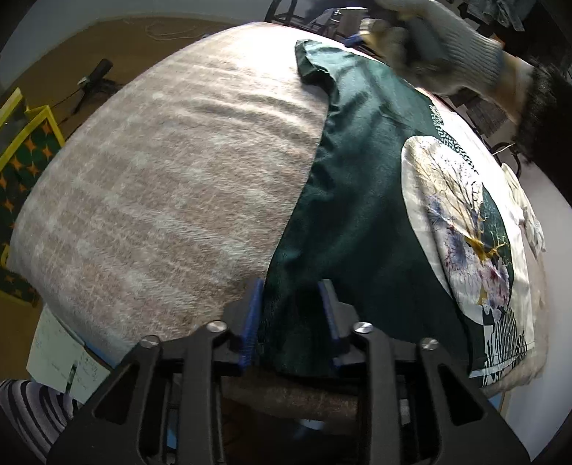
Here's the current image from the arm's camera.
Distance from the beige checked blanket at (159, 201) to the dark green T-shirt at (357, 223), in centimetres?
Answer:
around 14.4 centimetres
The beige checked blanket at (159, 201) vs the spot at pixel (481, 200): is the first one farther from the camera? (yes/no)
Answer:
no
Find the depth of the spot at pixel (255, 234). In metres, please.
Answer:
around 0.149 metres
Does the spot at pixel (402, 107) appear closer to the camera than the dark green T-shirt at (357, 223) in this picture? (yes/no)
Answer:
no
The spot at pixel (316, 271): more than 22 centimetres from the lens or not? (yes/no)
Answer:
no
